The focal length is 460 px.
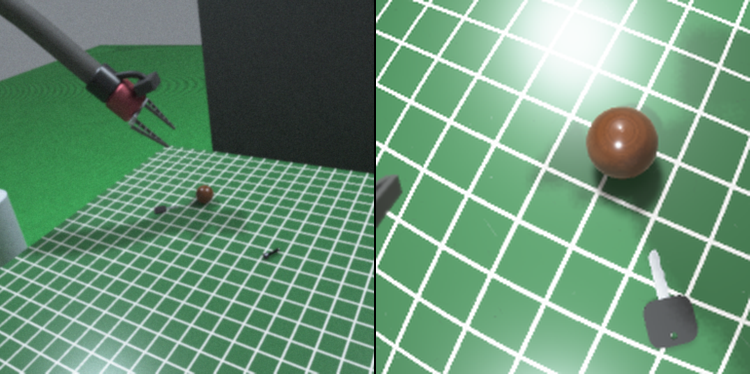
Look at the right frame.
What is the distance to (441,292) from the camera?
265mm

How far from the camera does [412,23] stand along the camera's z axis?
31.2 centimetres

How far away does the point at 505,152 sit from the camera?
27.9 centimetres

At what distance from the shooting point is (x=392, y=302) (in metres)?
0.27

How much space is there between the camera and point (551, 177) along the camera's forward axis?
271 mm

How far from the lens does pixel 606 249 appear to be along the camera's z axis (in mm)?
257

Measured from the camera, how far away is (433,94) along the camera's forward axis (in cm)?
29.5
